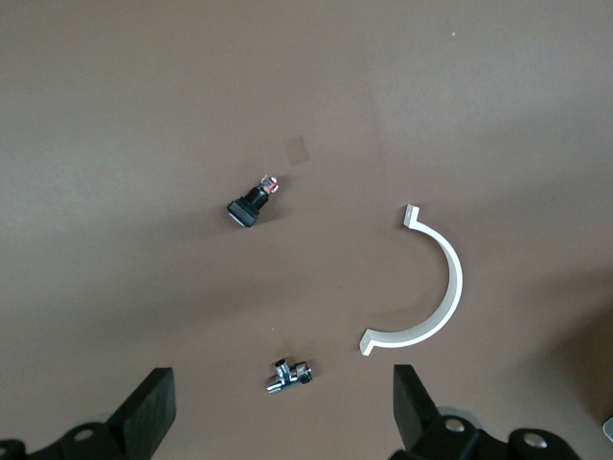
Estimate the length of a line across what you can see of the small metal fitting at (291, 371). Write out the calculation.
True span ≈ 5.7 cm
Opposite edges: (269, 378), (309, 366)
Span in pixels = √((309 − 269)² + (378 − 366)²) = 42 px
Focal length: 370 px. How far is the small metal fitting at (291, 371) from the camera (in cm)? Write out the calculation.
Depth = focal length × true span / span in pixels = 370 × 5.7 / 42 = 50.2 cm
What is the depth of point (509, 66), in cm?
41.6
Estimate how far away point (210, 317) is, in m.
0.469
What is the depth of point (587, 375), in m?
0.498
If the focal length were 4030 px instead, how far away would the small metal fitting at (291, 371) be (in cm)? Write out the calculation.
Depth = focal length × true span / span in pixels = 4030 × 5.7 / 42 = 546.9 cm
